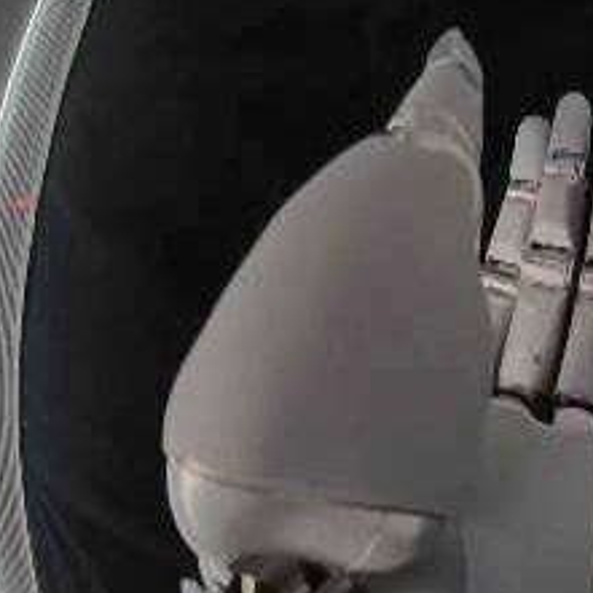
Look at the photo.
What depth would a depth sensor at the camera report for point (285, 65) in inches? Return JSON.
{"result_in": 30.4}
What depth would a depth sensor at the camera report for point (130, 500) in inches? Return JSON.
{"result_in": 33.0}
What depth would a depth sensor at the camera report for point (148, 17) in inches? Return JSON.
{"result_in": 44.0}
What depth would a depth sensor at the camera report for point (146, 6) in inches? Return JSON.
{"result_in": 44.9}
What depth would a depth sensor at the camera report for point (503, 92) in inches? Return JSON.
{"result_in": 20.3}
What depth would a depth sensor at the camera report for point (272, 173) in inches? Return JSON.
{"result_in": 30.1}
